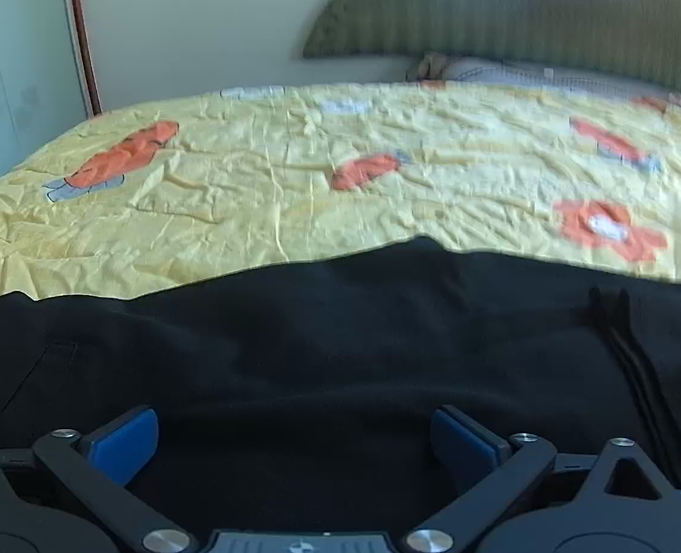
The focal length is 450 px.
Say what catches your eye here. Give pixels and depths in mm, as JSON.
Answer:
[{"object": "quilt", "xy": [365, 192], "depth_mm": 340}, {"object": "headboard", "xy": [545, 11], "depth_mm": 1263}, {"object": "pants", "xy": [305, 336], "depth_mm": 182}]

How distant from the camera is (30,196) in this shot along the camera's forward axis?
13.99 inches

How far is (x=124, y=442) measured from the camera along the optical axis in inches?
3.98

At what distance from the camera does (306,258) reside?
26.0cm

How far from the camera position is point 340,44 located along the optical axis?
4.321 ft

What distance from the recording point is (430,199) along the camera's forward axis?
0.33 meters

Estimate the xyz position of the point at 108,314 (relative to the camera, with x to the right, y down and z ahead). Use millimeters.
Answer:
(-107, 17, 188)

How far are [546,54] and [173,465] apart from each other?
1706mm

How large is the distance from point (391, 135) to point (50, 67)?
3.859 ft

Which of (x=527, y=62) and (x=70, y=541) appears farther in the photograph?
(x=527, y=62)

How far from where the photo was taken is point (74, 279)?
9.50 inches

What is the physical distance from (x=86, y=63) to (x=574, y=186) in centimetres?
152.2

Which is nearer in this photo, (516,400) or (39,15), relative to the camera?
(516,400)

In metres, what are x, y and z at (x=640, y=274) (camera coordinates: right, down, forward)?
(0.199, -0.005, 0.248)

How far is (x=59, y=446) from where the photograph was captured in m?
0.08

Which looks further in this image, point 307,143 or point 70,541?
point 307,143

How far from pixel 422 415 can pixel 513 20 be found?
1.59m

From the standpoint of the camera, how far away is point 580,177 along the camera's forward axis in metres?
0.38
